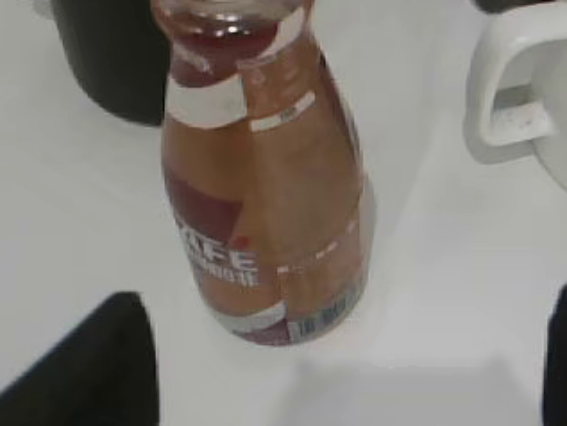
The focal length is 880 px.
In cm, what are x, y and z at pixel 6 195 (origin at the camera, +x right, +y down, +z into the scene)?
(-9.9, -0.6, 32.6)

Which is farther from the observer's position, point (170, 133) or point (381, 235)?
point (381, 235)

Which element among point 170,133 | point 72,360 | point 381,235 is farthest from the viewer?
point 381,235

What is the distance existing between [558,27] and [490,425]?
4.75 inches

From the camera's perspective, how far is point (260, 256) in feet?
0.77

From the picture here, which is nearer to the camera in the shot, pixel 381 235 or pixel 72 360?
pixel 72 360

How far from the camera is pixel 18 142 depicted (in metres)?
0.34

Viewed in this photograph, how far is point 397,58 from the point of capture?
0.35 metres

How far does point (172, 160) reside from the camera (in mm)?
222

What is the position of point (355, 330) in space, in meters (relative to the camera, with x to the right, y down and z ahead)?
(0.023, 0.038, 0.282)

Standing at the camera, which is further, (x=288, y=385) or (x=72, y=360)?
(x=288, y=385)

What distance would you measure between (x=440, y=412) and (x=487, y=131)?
0.299 feet

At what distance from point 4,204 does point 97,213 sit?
3.4 centimetres

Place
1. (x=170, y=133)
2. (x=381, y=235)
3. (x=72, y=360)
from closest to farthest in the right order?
(x=72, y=360) < (x=170, y=133) < (x=381, y=235)

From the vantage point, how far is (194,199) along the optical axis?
0.23 m

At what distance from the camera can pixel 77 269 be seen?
305 mm

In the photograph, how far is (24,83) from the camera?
1.173 ft

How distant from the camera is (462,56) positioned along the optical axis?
1.135 ft

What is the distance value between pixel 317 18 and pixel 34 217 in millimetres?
138

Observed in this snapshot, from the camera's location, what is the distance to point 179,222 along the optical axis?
24.2cm

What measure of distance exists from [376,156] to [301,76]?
120mm

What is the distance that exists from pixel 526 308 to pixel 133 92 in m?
0.16

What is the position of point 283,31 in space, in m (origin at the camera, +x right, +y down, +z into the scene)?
(0.000, -0.039, 0.189)
